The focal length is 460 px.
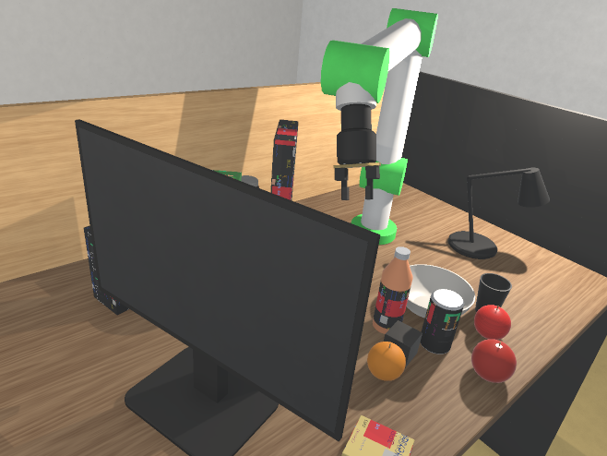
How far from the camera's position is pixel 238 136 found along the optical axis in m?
1.317

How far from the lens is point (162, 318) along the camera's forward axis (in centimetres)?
76.5

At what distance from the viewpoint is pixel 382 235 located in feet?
4.250

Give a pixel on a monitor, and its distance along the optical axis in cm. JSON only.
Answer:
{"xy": [226, 294], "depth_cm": 64.4}

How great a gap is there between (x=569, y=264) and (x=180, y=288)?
3.721 feet

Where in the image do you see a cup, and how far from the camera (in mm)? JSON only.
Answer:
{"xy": [492, 294], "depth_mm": 1019}

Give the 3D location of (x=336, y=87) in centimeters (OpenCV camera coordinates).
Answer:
(6.3, -27.1, 87.5)

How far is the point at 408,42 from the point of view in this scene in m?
1.019

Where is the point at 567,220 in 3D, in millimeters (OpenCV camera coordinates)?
(767, -23, 1306)

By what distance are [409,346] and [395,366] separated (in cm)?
6.0

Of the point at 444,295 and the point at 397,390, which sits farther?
the point at 444,295

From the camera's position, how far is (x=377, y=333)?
982 mm

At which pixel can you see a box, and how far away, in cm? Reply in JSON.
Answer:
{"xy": [377, 453], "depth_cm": 70.3}

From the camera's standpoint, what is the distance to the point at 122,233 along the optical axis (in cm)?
74.2

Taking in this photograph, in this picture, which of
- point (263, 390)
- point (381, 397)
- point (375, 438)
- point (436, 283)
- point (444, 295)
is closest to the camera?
point (263, 390)

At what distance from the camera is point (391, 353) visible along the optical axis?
84.2 cm

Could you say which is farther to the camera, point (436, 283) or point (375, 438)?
point (436, 283)

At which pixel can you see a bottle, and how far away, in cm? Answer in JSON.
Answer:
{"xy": [393, 292], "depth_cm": 92.9}

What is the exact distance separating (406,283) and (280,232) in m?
0.458

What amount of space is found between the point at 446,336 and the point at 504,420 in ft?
3.259

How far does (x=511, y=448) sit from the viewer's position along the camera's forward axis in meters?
1.666
